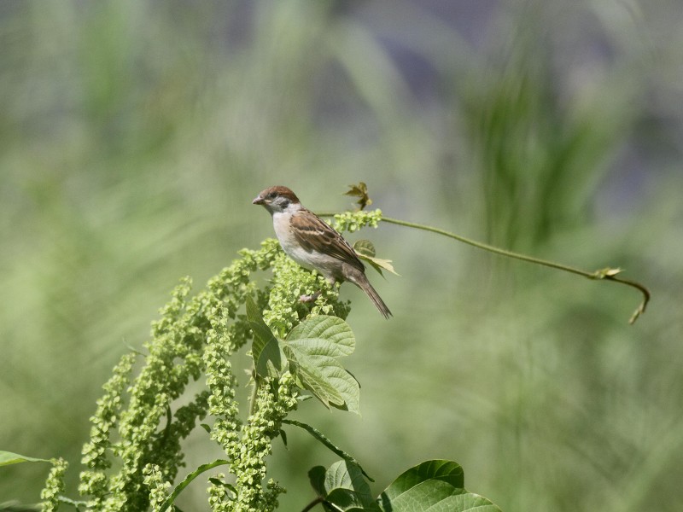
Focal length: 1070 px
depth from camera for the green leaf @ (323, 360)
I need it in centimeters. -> 65.4 centimeters.
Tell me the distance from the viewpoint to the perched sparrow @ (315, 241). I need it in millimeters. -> 869 millimeters.
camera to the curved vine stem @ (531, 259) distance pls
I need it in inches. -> 30.0 inches.
